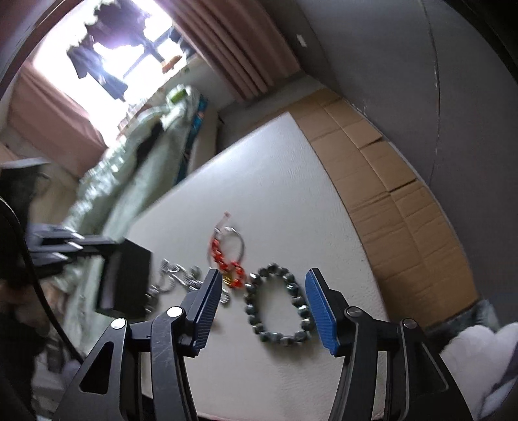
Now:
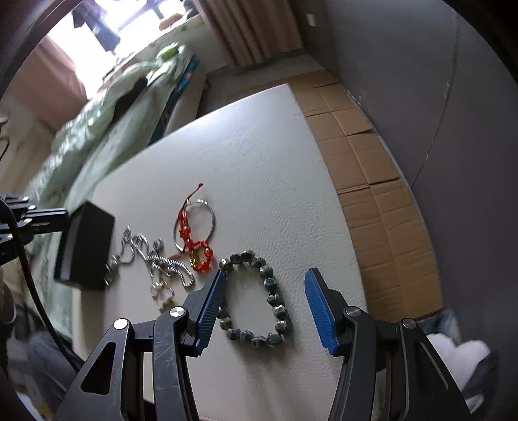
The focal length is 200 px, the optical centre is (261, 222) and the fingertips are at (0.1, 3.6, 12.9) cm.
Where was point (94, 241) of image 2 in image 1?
[133, 274]
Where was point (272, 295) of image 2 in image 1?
[295, 298]
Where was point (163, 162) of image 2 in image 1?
[191, 199]
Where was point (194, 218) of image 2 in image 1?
[225, 244]
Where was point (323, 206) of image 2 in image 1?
[333, 216]
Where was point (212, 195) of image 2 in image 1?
[238, 222]
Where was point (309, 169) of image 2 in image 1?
[318, 187]
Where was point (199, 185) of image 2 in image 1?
[226, 214]
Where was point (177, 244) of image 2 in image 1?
[212, 267]
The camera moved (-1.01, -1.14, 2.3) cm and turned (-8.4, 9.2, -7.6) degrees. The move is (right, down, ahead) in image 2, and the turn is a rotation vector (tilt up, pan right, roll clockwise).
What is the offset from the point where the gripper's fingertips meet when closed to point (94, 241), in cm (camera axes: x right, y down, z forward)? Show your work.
In image 1: (133, 274)
Lens distortion: too large to triangulate
Depth ≈ 19.8 cm
Right of the camera ≈ -22.6 cm
Down from the camera ≈ 2.5 cm
Offset = (right, down, depth) − fingertips = (-22.6, 2.5, 19.8) − (0.1, 3.6, 12.9) = (-22.7, -1.1, 6.9) cm
Between the fingers? no
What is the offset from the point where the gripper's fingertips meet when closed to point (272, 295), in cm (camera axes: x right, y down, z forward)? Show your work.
In image 1: (295, 298)
Lens distortion: small
Without the rotation = (295, 298) rotated by (8.4, -9.2, 7.6) degrees = (254, 267)
Disparity in y = 267 − 295 = -28 px
Pixels from centre = 267 − 222 = 45 px
Depth = (focal length × move down − pixels from centre × move ahead) ÷ disparity = (200 × (-1.14) − 45 × 2.3) ÷ (-28) = (-228 − 103.5) ÷ (-28) = -331.5 ÷ (-28) = 11.8 cm
Right of the camera ≈ 0.7 cm
Down from the camera ≈ 4.5 cm
Offset = (right, down, depth) − fingertips = (0.7, 4.5, 11.8) − (0.1, 3.6, 12.9) = (0.6, 0.9, -1.1) cm
Between the fingers? yes
